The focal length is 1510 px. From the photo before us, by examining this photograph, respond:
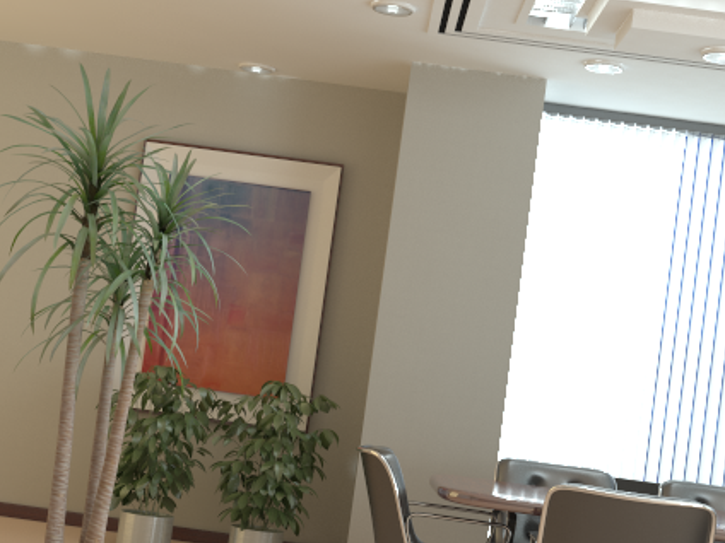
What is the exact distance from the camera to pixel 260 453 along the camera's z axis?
8659mm

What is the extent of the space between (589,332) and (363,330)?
1.42m

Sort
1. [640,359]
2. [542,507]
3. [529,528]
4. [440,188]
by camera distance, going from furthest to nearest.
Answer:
1. [640,359]
2. [440,188]
3. [529,528]
4. [542,507]

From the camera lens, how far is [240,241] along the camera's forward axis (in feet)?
31.6

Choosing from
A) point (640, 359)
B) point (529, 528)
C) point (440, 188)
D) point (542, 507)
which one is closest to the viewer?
point (542, 507)

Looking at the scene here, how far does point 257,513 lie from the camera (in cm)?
863

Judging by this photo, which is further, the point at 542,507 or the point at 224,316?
the point at 224,316

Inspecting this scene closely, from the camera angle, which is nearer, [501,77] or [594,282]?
[501,77]

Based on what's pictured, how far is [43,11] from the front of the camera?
876cm

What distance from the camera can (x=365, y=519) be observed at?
28.3 feet

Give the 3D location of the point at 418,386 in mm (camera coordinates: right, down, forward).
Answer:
(318, 666, 8680)

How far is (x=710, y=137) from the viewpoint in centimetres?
958

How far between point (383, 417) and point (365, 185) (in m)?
1.75

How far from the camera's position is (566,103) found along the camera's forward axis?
9428 mm

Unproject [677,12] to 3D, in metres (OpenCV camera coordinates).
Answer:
(1.39, -1.14, 6.72)

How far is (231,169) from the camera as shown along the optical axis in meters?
9.69

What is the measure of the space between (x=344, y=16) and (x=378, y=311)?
176 centimetres

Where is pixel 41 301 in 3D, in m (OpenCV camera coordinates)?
(-2.06, 0.19, 9.65)

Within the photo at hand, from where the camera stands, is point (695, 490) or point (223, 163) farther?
point (223, 163)

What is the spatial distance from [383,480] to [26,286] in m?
3.92

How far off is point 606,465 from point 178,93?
362 cm

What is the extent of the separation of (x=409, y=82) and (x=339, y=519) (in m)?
2.81

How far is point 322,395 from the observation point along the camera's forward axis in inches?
357
